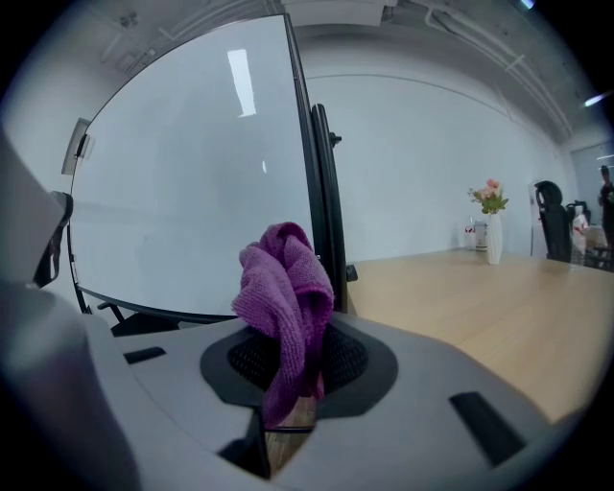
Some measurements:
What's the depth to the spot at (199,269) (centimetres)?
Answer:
19.8 centimetres
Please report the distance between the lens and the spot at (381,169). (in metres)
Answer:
0.770 metres
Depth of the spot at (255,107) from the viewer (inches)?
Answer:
7.2 inches
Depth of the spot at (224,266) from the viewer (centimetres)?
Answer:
19.7 centimetres
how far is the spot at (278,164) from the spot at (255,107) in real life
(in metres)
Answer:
0.119 metres
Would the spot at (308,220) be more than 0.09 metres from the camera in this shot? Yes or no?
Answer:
yes
